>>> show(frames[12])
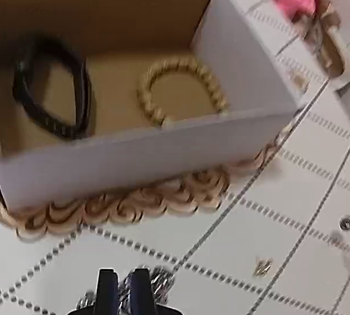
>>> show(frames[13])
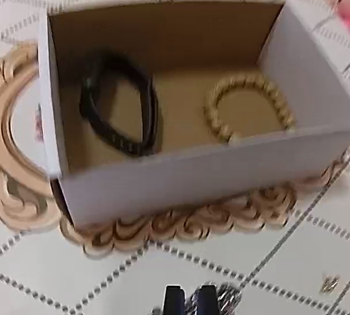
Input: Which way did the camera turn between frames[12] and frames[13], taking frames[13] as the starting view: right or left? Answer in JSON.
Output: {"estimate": "right"}
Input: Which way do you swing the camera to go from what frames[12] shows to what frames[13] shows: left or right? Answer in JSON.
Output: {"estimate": "left"}
